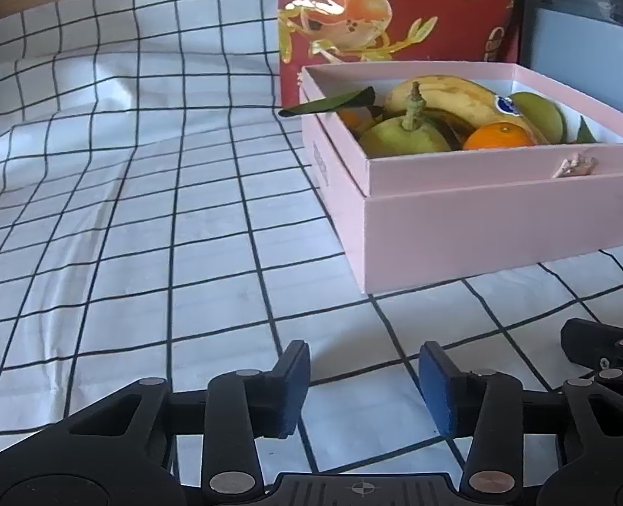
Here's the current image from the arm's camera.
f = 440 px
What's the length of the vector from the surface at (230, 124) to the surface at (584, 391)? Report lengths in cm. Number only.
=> 40.2
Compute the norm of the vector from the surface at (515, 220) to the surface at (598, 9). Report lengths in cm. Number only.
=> 38.7
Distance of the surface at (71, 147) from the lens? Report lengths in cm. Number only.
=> 37.1
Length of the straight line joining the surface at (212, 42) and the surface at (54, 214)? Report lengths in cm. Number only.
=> 26.3
